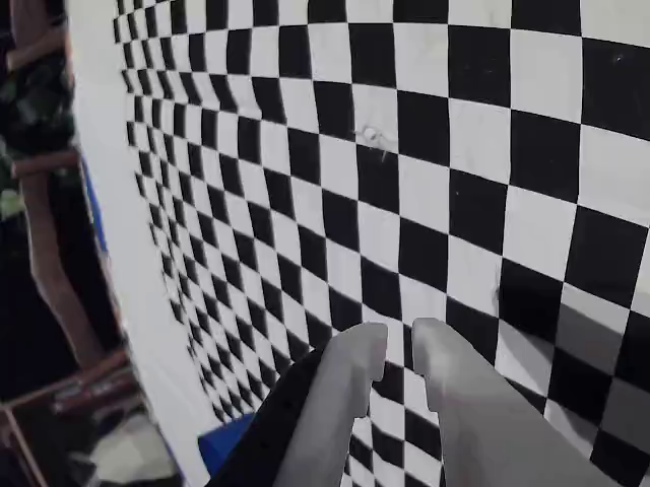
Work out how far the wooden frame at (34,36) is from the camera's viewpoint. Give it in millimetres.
519 millimeters
